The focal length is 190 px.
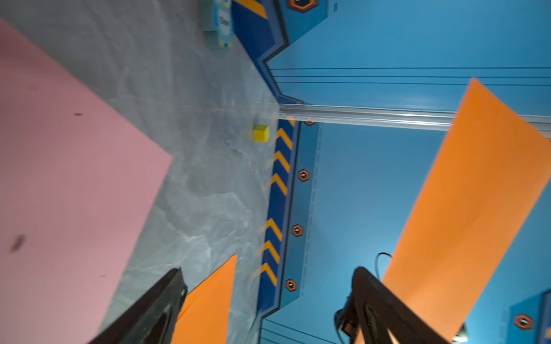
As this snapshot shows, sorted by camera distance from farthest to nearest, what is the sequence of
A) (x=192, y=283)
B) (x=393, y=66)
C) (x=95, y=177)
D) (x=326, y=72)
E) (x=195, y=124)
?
(x=326, y=72) → (x=393, y=66) → (x=192, y=283) → (x=195, y=124) → (x=95, y=177)

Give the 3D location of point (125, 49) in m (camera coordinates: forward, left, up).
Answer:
(0.151, 0.113, 0.088)

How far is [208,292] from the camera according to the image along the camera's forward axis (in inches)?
12.90

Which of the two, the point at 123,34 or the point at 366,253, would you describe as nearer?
the point at 123,34

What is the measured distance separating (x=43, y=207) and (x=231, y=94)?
0.859 ft

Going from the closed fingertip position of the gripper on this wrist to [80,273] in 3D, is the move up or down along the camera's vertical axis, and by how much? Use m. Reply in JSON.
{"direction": "down", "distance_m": 0.020}

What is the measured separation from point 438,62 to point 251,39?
1.150 ft

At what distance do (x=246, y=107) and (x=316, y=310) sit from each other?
0.719 metres

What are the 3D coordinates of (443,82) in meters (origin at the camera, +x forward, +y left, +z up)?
(0.428, -0.388, 0.180)

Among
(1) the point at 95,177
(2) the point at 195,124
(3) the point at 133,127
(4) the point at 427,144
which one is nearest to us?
(1) the point at 95,177

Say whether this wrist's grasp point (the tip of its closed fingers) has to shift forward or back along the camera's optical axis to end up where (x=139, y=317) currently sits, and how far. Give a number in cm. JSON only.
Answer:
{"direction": "back", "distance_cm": 3.1}

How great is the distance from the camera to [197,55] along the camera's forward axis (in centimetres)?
23.3

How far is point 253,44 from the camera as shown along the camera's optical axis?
1.211 feet

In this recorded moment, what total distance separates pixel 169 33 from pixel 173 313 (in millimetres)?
218

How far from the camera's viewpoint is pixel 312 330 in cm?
71.3

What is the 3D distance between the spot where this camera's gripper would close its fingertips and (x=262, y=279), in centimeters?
75.8

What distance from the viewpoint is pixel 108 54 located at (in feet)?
0.459

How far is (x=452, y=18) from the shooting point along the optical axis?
0.851 ft

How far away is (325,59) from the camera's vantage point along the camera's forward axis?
1.296 feet

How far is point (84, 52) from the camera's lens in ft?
0.414

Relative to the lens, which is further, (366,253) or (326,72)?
(366,253)

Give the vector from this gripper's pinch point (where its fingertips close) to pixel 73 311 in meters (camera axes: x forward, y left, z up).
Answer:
(0.042, 0.140, -0.045)

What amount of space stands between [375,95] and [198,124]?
51.0 centimetres

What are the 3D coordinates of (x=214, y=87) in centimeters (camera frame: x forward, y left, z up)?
(27.6, 7.9, 10.9)

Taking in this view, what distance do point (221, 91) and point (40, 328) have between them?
277mm

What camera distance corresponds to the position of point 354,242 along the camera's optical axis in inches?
26.76

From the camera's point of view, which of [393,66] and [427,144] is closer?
[393,66]
